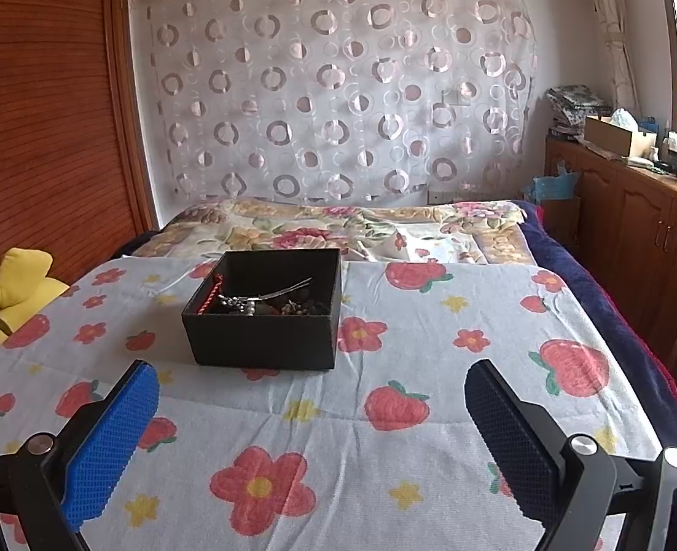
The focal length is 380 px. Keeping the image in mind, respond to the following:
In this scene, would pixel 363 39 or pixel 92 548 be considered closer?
pixel 92 548

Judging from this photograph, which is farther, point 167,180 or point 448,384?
point 167,180

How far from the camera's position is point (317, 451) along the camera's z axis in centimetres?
24.2

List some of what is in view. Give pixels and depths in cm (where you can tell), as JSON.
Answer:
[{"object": "red cord", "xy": [216, 291]}, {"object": "floral quilt", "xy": [333, 226], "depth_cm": 137.3}]

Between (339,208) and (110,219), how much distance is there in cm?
88.5

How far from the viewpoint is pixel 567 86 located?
174.7cm

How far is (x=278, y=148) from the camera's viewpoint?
210.1 centimetres

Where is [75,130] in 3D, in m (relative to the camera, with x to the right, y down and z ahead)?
(-0.834, -0.459, 0.927)

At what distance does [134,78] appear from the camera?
1.900 m

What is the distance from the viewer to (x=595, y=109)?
5.165ft

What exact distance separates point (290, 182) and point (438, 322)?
1962mm

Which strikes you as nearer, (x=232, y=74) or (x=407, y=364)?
(x=407, y=364)

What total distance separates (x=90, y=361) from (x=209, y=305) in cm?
14.7

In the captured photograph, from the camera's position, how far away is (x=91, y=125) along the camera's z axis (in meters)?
1.006

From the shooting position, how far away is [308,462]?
0.763 feet

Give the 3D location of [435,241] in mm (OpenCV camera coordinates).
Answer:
(316, -107, 1207)

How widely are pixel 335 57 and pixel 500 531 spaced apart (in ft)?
7.007

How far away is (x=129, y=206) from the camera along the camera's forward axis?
1.279 meters
